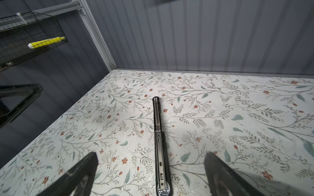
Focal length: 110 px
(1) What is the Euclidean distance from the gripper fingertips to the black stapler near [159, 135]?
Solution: roughly 23.2 cm
